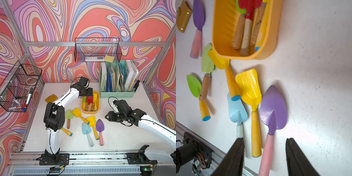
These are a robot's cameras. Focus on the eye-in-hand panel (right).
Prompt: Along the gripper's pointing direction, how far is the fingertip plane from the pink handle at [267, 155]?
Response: Approx. 0.082m.

